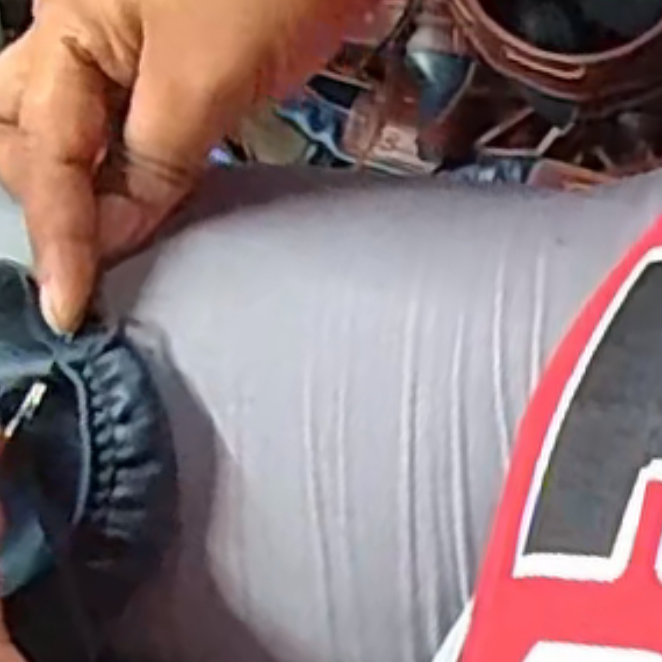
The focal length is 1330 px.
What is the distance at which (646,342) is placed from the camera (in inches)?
9.56

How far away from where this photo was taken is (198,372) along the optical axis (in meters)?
0.331

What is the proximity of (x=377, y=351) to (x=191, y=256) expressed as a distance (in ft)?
0.175

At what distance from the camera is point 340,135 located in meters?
0.775

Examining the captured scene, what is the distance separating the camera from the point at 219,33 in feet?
1.014

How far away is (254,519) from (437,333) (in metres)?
0.064

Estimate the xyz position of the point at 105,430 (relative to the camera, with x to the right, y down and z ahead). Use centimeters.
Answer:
(-5.3, 2.3, 31.5)

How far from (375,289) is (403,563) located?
0.221 ft

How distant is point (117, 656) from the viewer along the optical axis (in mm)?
370

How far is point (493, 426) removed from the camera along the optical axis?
1.093 feet

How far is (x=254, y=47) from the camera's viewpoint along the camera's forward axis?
1.019 feet

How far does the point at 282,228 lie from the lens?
348 mm

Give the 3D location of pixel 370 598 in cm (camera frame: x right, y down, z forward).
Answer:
(1.0, 6.5, 33.5)

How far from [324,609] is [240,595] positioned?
0.021 m

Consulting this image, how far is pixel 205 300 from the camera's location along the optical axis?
0.334 m

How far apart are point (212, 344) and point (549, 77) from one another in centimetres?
35.0

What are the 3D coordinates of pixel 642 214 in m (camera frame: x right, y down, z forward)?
(0.085, -0.032, 0.359)
